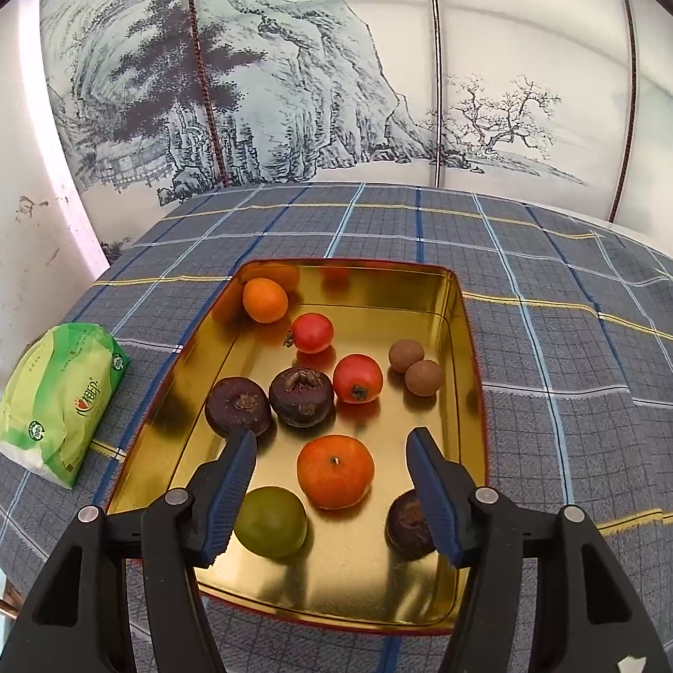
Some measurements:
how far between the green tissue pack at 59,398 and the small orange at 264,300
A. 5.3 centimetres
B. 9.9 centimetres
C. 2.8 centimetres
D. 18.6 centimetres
D

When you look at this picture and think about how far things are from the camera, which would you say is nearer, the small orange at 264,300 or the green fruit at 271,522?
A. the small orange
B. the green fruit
B

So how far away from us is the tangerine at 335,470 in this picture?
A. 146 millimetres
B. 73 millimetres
A

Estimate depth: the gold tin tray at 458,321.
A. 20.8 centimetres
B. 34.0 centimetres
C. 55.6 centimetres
A

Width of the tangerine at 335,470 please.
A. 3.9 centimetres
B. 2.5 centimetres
A

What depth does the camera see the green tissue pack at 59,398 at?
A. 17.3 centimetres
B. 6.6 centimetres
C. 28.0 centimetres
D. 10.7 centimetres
A

